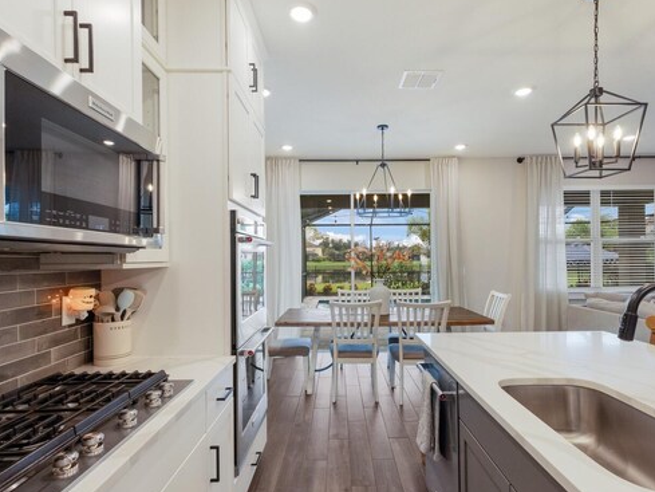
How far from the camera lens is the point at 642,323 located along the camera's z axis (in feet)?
11.7

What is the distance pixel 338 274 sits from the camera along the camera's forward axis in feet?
18.4

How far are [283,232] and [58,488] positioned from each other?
182 inches

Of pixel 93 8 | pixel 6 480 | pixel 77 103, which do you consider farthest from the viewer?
pixel 93 8

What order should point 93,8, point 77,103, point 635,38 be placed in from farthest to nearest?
point 635,38, point 93,8, point 77,103

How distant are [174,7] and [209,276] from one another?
1.22 meters

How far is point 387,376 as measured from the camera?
13.2 ft

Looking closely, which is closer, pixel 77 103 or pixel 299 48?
pixel 77 103

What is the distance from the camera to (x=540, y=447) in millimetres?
855

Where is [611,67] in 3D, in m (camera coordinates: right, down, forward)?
(2.13, -1.33, 2.89)

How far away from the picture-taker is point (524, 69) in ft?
9.60

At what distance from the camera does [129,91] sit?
4.16 feet

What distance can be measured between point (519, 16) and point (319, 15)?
46.7 inches

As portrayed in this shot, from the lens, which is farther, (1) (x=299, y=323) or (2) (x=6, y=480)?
(1) (x=299, y=323)

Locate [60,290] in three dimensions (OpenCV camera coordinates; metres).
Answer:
(-1.03, 0.17, 1.41)

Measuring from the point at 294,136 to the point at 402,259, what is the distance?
1956 mm

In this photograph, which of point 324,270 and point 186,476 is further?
point 324,270

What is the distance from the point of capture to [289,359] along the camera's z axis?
15.2ft

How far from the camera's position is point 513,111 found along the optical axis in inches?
150

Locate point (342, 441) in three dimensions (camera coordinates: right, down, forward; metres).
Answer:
(0.10, 1.39, 2.60)

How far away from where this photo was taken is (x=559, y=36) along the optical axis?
8.19 feet

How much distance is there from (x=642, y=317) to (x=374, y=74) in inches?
133

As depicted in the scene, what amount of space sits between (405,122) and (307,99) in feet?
3.88
